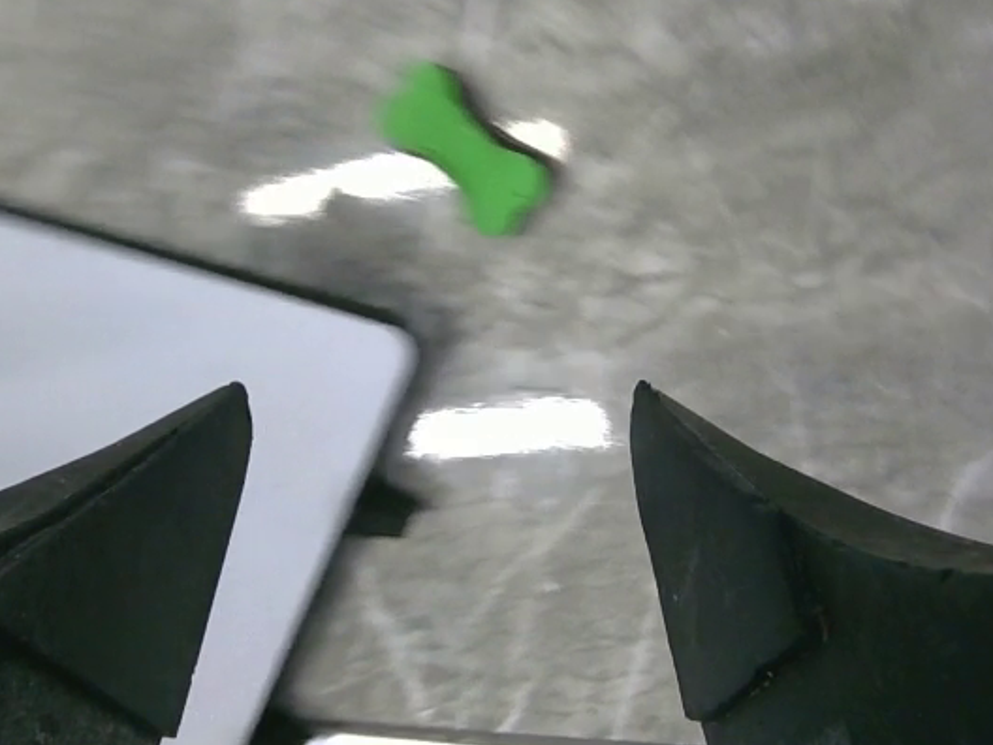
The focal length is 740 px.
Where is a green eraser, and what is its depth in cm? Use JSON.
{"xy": [429, 119], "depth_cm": 29.2}
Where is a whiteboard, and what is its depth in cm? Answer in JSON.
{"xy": [15, 345], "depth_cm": 25.4}
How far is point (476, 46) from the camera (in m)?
0.30
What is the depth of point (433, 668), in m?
0.35
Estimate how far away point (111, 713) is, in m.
0.09
